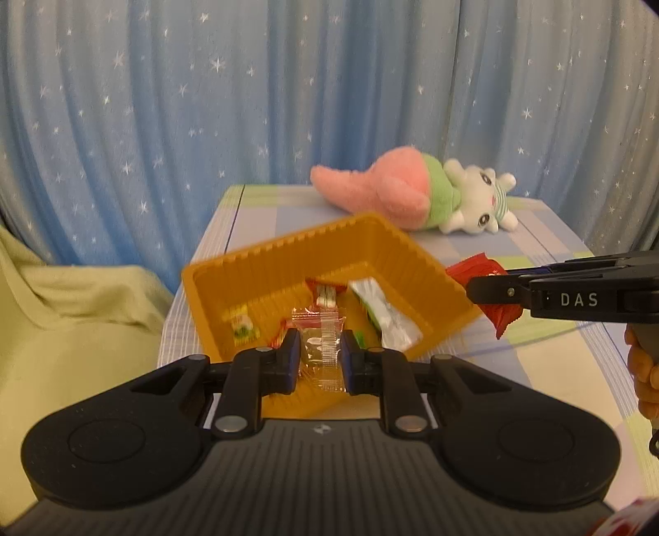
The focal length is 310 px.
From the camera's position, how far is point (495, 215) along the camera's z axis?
516 mm

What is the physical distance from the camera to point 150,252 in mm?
764

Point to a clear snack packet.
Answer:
[319,351]

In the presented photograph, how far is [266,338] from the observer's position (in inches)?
13.28

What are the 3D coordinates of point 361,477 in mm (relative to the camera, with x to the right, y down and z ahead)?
(7, 39, 45)

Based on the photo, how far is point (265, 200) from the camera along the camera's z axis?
23.25 inches

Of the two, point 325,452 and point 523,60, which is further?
point 523,60

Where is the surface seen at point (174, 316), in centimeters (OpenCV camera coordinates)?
(-18.7, 7.0, 35.3)

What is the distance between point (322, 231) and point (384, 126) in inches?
16.27

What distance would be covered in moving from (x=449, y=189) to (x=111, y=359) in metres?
0.88

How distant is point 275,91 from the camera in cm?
56.3

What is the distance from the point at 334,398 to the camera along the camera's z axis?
225 millimetres

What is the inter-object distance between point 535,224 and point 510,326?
35.2 cm

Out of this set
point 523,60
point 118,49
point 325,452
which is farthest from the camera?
point 523,60

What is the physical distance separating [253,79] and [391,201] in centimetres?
38.1

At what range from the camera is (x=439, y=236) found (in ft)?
1.67

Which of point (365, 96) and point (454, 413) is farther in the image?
point (365, 96)

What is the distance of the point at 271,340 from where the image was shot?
0.34 m
